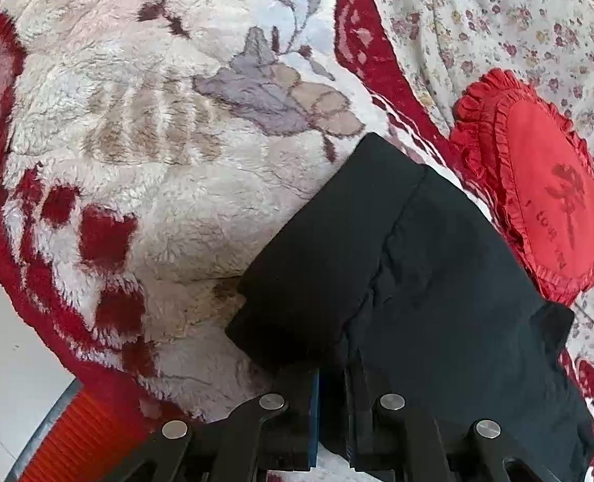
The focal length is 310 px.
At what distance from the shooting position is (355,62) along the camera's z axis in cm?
31.6

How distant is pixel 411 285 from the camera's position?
13.9 centimetres

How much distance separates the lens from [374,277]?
132 millimetres

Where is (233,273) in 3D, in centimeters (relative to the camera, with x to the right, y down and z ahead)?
(-2.8, 1.4, 13.7)

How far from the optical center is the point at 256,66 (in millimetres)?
210

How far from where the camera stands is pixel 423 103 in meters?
0.422

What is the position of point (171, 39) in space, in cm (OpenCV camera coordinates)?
(-7.8, -12.3, 14.9)

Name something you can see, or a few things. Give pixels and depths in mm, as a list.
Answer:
- black fabric pants (398, 272): 137 mm
- white-and-red floral fleece blanket (129, 140): 133 mm
- red ruffled heart-shaped cushion (545, 191): 335 mm

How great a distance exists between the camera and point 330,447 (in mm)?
127

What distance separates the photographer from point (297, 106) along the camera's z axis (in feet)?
0.668

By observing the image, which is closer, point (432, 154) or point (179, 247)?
point (179, 247)

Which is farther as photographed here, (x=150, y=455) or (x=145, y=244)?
(x=145, y=244)

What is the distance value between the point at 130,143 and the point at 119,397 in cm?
13.0

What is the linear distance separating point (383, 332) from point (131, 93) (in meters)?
0.177

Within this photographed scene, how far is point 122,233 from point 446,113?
48.2 cm

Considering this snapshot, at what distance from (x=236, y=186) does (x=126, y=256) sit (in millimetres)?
62

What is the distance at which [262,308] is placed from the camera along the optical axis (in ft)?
0.408

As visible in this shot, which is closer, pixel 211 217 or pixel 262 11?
pixel 211 217
